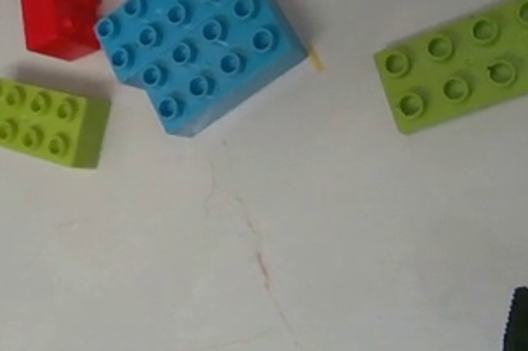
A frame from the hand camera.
How far should the jaws open to grab the blue brick?
1: 15 millimeters
2: 34 millimeters
3: 51 millimeters
4: 23 millimeters
2
How far is the blue brick from where the picture was taken?
1: 153 millimeters
2: 503 millimeters
3: 278 millimeters
3
